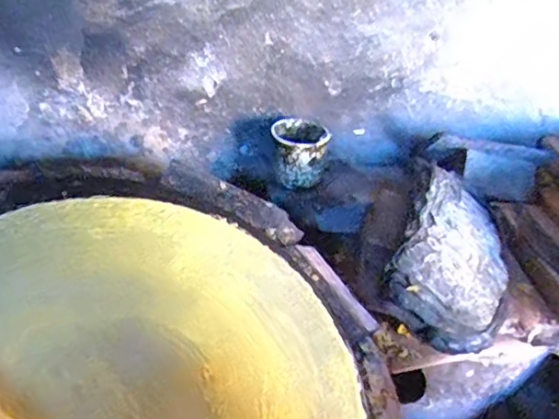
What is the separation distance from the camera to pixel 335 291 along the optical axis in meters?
0.651

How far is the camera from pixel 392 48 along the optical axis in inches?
32.59

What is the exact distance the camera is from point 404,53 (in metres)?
0.836

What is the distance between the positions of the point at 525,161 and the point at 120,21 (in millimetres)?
657

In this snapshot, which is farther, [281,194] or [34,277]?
[281,194]

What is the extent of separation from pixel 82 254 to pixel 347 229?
42.9cm

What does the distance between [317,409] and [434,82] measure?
0.581 metres

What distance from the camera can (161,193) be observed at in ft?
2.317

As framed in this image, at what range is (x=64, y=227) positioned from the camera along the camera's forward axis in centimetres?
59.2

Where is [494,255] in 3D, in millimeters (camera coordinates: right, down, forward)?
(275, 59, 677)

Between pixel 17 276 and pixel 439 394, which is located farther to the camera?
pixel 439 394

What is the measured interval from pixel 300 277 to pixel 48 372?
274 millimetres

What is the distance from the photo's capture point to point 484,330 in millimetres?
629

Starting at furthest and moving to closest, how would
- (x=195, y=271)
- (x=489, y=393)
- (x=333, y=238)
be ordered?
(x=333, y=238), (x=489, y=393), (x=195, y=271)

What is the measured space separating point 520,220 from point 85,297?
606 millimetres

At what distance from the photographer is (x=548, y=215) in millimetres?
771

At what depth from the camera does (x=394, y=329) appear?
2.322ft

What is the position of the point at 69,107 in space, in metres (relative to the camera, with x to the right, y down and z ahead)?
(-0.350, -0.171, 0.880)

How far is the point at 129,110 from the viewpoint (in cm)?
88.2

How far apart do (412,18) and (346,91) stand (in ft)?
0.486

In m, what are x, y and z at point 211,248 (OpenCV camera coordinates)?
(-0.078, 0.045, 0.611)

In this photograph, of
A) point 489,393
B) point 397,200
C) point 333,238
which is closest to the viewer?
point 397,200

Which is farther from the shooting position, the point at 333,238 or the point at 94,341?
the point at 333,238
